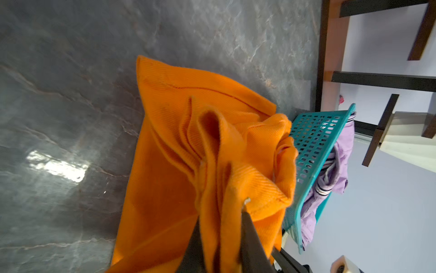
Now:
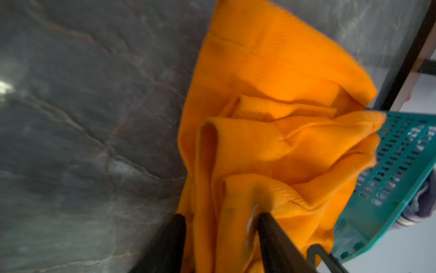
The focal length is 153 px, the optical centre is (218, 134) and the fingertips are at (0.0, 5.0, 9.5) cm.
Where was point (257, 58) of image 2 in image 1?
[172, 86]
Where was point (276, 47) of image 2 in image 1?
[179, 79]
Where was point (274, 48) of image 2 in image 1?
[178, 80]
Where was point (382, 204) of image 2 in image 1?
[303, 181]
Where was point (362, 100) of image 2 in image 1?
[266, 112]
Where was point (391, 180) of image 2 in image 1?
[309, 163]
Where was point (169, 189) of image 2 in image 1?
[122, 184]
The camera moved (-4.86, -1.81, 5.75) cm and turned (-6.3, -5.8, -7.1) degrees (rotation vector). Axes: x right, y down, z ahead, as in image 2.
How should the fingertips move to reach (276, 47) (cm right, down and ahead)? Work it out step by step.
Match in image 1: (179, 79)
Lens distortion: small
With the camera's turn undone = (179, 79) rotated by (6.3, 5.8, 7.1) degrees = (202, 57)
Shift in x = 202 − 276 = -74 px
Pixels from centre = 202 − 218 = -16 px
Depth = (focal length × move right − pixels from centre × move ahead) ÷ shift = (153 × (-4.86) − (-16) × 5.75) ÷ (-74) = (-743.58 − (-92)) ÷ (-74) = -651.58 ÷ (-74) = 8.8 cm
Right of the camera ≈ 3.4 cm
Down from the camera ≈ -4.7 cm
From the fingertips = (right, down, depth) − fingertips = (3.4, -4.7, 8.8) − (0.0, 5.0, 9.5) = (3.4, -9.7, -0.7) cm
Between the fingers? no
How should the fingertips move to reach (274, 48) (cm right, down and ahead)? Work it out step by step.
Match in image 1: (178, 80)
Lens distortion: small
With the camera's turn undone = (178, 80) rotated by (6.3, 5.8, 7.1) degrees = (201, 58)
Shift in x = 201 − 274 = -73 px
Pixels from centre = 201 − 218 = -17 px
Depth = (focal length × move right − pixels from centre × move ahead) ÷ shift = (153 × (-4.86) − (-17) × 5.75) ÷ (-73) = (-743.58 − (-97.75)) ÷ (-73) = -645.83 ÷ (-73) = 8.8 cm
Right of the camera ≈ 3.2 cm
Down from the camera ≈ -4.7 cm
From the fingertips = (right, down, depth) − fingertips = (3.2, -4.7, 8.8) − (0.0, 5.0, 9.5) = (3.2, -9.7, -0.7) cm
Between the fingers? no
